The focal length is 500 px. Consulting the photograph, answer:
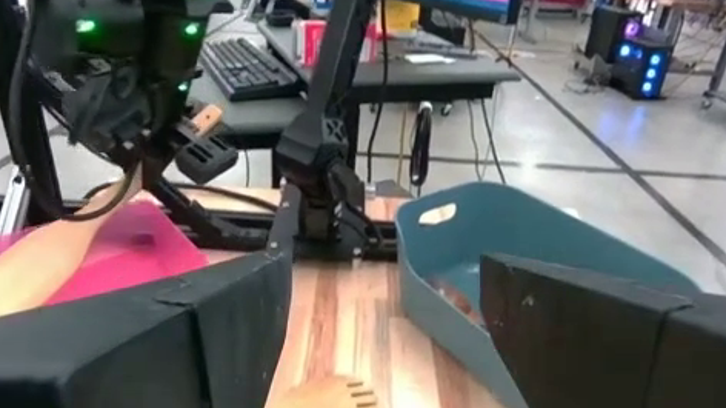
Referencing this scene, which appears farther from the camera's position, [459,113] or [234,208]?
[459,113]

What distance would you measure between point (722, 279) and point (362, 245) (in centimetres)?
219.8

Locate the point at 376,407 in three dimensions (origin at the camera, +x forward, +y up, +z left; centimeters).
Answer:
(46.1, -18.5, -1.1)

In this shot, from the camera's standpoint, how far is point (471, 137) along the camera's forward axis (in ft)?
11.081

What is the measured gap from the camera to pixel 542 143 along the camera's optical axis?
3412mm

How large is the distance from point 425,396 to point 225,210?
15.59 inches

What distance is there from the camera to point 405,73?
96.4cm

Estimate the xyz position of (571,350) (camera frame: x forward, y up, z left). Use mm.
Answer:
(77, -22, -32)

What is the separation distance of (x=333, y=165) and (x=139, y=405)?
0.559 meters

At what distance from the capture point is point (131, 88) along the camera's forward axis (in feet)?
1.277

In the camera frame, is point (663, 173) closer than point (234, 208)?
No

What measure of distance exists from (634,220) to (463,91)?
1.990 metres

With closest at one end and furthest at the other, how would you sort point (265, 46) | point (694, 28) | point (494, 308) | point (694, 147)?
point (494, 308) → point (265, 46) → point (694, 147) → point (694, 28)

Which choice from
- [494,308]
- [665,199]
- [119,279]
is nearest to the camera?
[494,308]

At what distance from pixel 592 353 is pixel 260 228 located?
65.4 cm

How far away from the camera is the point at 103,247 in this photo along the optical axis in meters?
0.607

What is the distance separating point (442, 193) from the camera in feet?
1.965

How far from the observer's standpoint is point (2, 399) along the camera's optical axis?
3.5 centimetres

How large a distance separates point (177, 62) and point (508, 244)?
437 millimetres

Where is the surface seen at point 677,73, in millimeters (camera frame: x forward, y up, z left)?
(4734, 1241, -2976)

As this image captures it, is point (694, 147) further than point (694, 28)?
No

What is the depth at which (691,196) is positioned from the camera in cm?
288.7

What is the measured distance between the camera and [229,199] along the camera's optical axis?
76.9 centimetres
